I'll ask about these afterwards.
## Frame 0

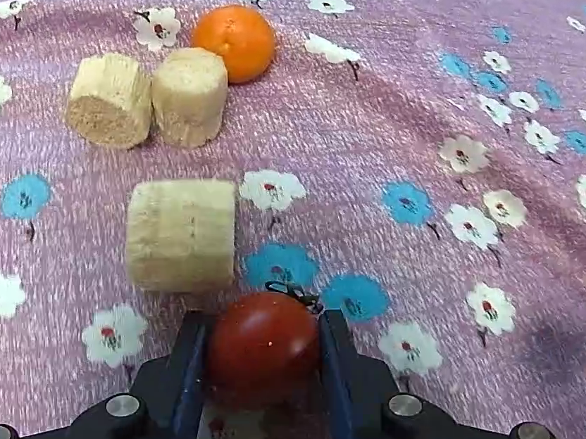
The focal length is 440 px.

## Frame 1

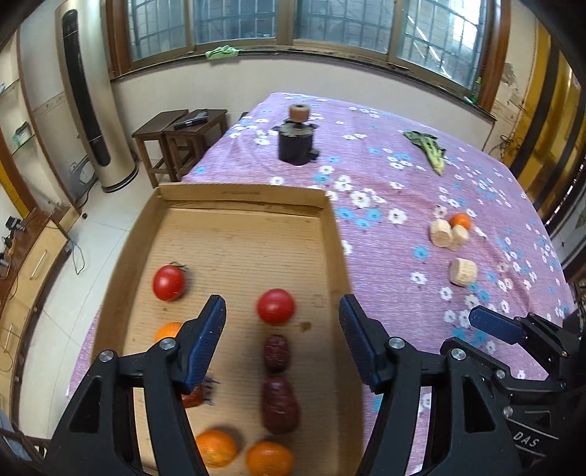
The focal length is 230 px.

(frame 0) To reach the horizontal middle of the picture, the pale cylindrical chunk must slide right.
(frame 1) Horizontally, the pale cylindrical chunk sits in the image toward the right.
